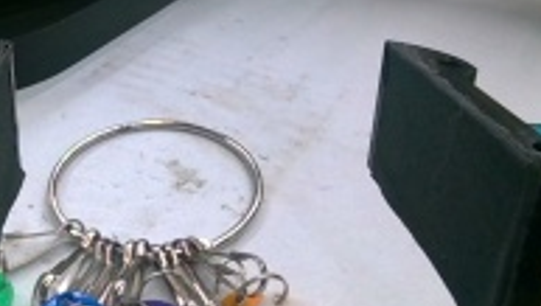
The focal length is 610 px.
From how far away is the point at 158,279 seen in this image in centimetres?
21.5

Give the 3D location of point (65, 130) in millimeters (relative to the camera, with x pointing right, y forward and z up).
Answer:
(-97, 277, 10)

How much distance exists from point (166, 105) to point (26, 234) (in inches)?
4.04

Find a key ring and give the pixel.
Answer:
(155, 186)

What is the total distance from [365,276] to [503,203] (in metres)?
0.156

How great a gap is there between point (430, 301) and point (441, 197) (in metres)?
0.143

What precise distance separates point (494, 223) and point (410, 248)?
0.167m

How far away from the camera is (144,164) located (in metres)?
0.267

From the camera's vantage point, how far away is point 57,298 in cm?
18.0

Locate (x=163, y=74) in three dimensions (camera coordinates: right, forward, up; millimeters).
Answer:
(-58, 324, 42)

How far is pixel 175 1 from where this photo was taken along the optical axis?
39.1 cm

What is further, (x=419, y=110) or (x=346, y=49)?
(x=346, y=49)

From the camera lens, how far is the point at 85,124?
0.283m

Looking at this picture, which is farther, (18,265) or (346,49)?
(346,49)

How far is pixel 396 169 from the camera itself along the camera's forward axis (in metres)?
0.108

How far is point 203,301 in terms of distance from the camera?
0.670 feet

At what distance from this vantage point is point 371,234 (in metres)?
0.250

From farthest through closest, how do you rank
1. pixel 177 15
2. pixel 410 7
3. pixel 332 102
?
pixel 410 7 > pixel 177 15 > pixel 332 102
